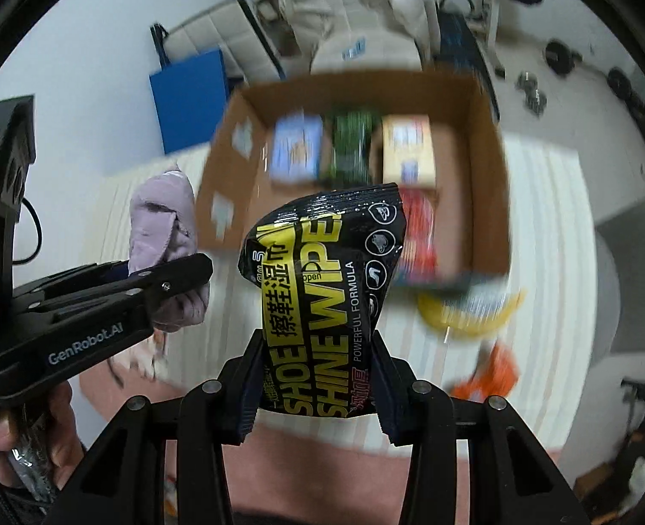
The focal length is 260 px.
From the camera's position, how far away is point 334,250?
98mm

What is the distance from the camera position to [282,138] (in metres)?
0.354

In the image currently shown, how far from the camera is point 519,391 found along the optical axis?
0.254m

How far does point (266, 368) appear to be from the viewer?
0.103 metres

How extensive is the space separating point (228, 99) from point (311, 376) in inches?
37.62

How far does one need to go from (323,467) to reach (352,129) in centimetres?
48.5

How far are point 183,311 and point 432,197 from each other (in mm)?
288

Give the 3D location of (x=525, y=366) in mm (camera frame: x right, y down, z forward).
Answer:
(281, 140, 258)

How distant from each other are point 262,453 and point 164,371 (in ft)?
0.810

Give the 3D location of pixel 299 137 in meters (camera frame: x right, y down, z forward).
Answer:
(-0.032, -0.180, 0.348)

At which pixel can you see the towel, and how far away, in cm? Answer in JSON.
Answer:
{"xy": [164, 223], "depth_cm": 12.6}

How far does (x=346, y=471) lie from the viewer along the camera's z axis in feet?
0.972

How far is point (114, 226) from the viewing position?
0.534 meters

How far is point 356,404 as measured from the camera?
0.338 feet

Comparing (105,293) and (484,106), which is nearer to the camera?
(105,293)

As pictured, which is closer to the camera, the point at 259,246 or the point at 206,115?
the point at 259,246

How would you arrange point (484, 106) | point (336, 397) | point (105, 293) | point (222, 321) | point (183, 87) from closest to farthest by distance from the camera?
point (105, 293), point (336, 397), point (484, 106), point (222, 321), point (183, 87)

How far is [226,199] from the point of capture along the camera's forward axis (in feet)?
1.132
